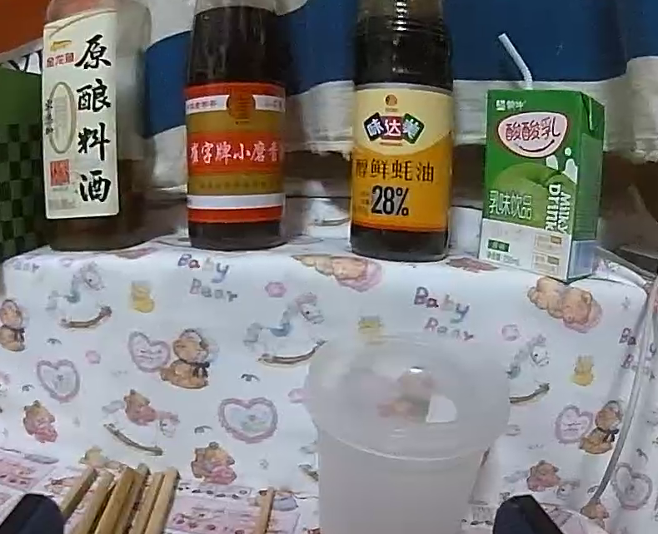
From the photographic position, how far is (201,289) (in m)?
0.276

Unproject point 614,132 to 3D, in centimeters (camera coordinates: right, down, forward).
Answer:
(18.1, -9.1, 28.1)

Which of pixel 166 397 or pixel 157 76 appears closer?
pixel 166 397

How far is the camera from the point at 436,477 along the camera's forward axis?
0.196 m

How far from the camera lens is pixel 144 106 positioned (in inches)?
12.71

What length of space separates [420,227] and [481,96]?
11.3cm

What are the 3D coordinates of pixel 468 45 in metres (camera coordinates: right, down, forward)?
(0.093, -0.148, 0.305)

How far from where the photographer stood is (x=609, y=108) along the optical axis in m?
0.283

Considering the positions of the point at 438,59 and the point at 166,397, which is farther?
the point at 166,397

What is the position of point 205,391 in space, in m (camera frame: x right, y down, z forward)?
(-0.073, 0.073, 0.288)

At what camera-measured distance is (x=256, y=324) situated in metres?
0.279

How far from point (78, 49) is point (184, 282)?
0.562ft

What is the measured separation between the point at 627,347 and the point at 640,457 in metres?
0.072

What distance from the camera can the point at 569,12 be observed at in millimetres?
287

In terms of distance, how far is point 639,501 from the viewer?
25.8 centimetres

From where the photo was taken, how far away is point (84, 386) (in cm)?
29.3

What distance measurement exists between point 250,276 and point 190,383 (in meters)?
0.076

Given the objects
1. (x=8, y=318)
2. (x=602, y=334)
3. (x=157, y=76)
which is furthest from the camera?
(x=157, y=76)

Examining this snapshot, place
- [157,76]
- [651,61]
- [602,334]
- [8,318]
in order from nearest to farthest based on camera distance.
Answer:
[651,61], [602,334], [8,318], [157,76]

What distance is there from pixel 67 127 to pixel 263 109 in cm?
12.8

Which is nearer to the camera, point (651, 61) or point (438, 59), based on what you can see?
point (651, 61)

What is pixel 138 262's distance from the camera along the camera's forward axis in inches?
10.91
